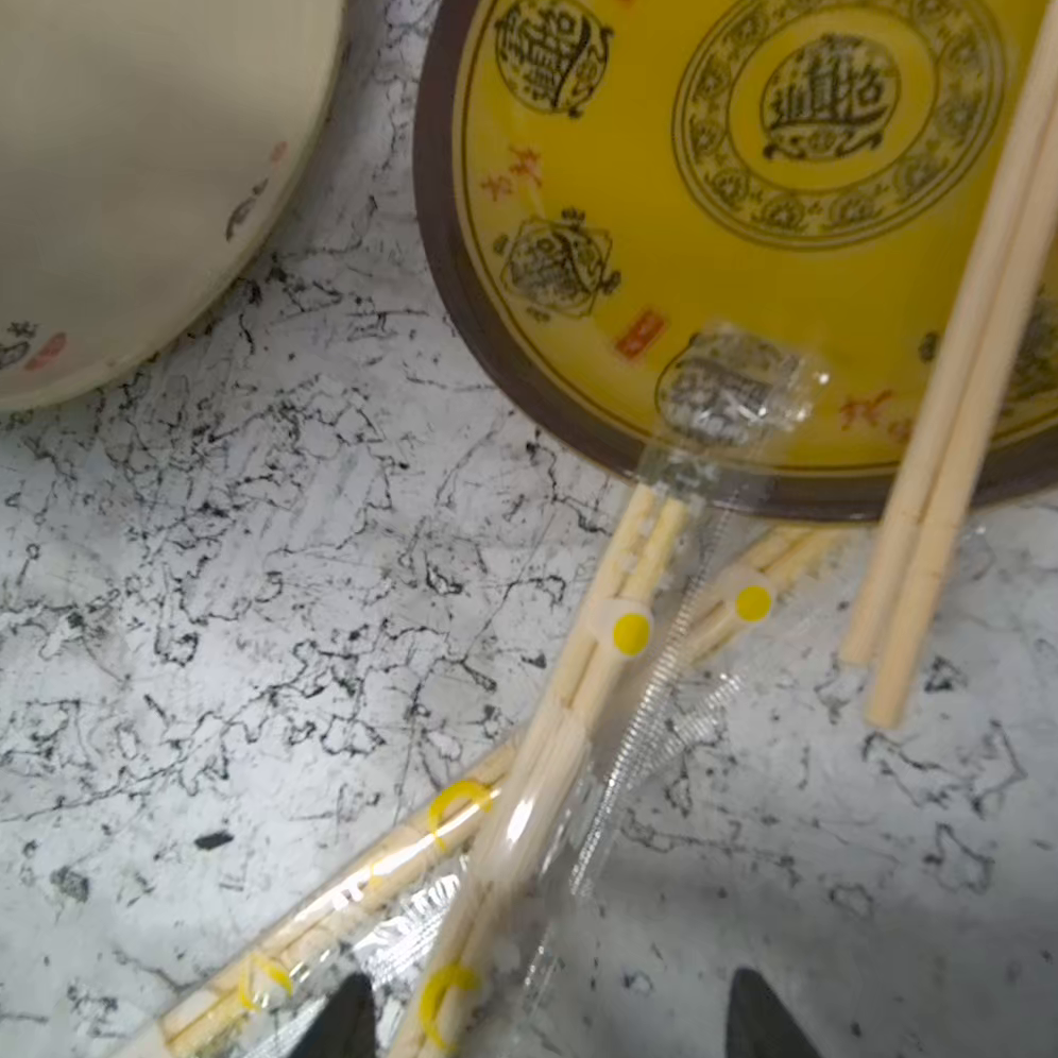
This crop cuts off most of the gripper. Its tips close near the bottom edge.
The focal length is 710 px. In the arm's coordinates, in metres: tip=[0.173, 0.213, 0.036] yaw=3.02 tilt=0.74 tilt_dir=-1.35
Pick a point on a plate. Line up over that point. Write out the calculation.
Plate: pixel (695, 163)
Spot straight below the gripper: (603, 973)
Offset right in the picture ≈ 0.020 m
Offset up in the picture ≈ 0.138 m
Picture right, in the arm's axes = (cos(yaw), sin(yaw)) = (cos(3.02), sin(3.02)) = (-0.993, 0.121)
Picture up, in the arm's axes = (-sin(yaw), cos(yaw)) = (-0.121, -0.993)
Move = offset right · picture right + offset up · picture up = 0.020 · (-0.993, 0.121) + 0.138 · (-0.121, -0.993) = (-0.037, -0.135) m
Goal = tip + move = (0.173, 0.213) + (-0.037, -0.135) = (0.136, 0.078) m
Distance to move = √((-0.037)² + (-0.135)²) = 0.140 m
Lined up to begin with (within 0.02 m)? 0.140 ≥ 0.02, so no
